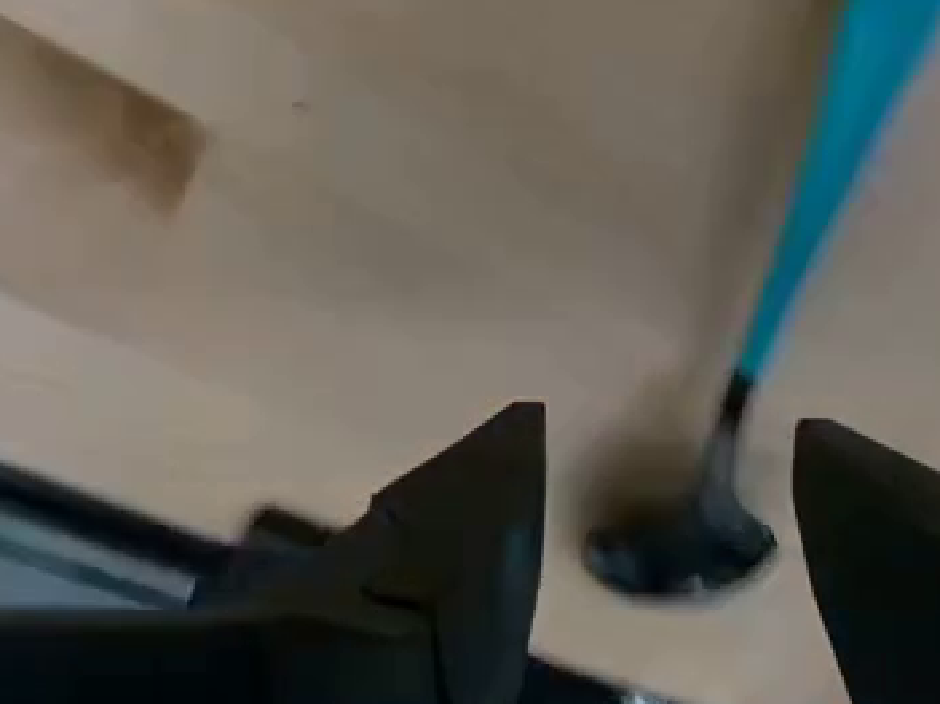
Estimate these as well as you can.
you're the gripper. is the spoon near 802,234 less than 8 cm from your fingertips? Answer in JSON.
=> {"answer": true}
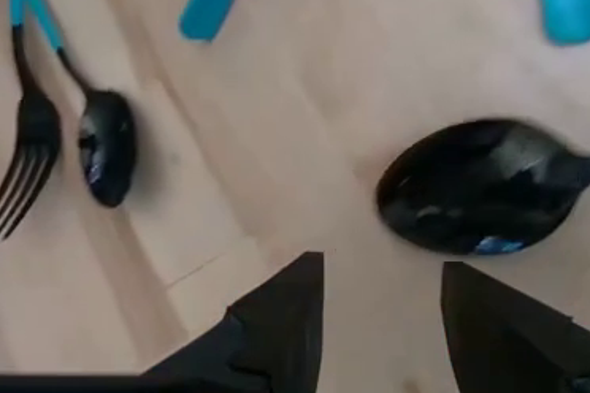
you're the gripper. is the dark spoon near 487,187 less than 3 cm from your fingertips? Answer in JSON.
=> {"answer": false}
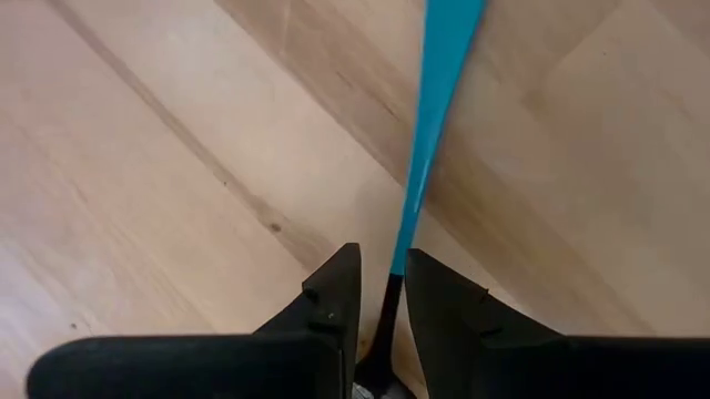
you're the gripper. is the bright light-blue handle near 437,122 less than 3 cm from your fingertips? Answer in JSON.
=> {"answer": false}
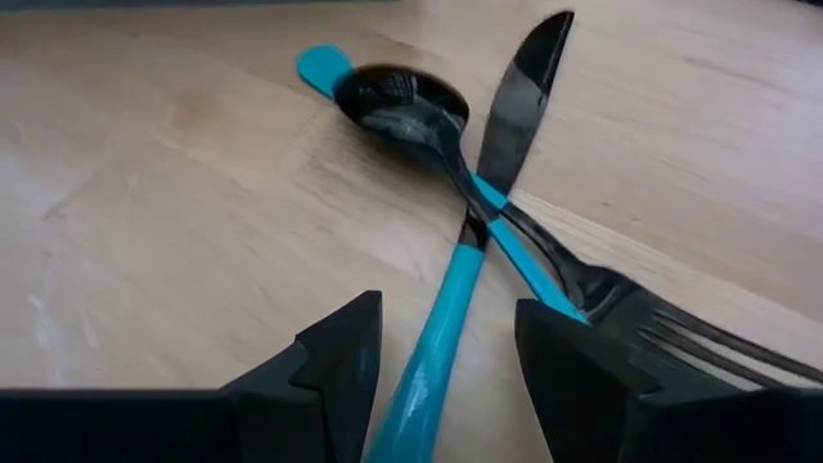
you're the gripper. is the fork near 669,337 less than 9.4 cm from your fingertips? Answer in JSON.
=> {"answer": true}
